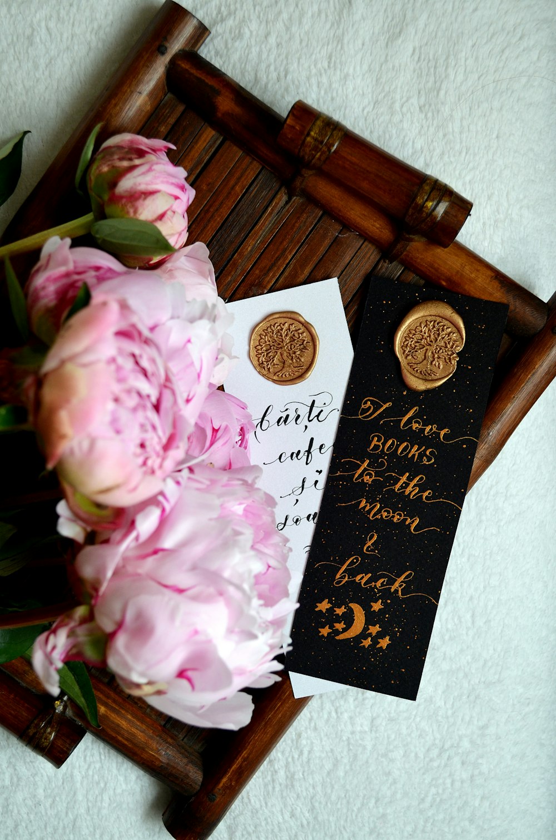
**Estimate the actual length of the white card. No need to be exact.**
At full length, the white card measures close to 18 cm.

**Of the two, the pink peony bud and the white card, which one is farther back?**
For the pink peony bud versus the white card, the deeper object is the white card.

**Not the length, the width: how wide is the gold wax seal @ (429, 344)? No need to be exact.**
The span of the gold wax seal @ (429, 344) from edge to edge is 3 cm.

**Measured side to side, is the pink peony bud larger than 3 cm? Write 1 for yes and 0 for no.**
1

**distance from the white card @ (296, 419) to the gold wax seal @ (429, 344)? No need to be exact.**
Taking depth into account, the white card @ (296, 419) and the gold wax seal @ (429, 344) are 7 cm apart.

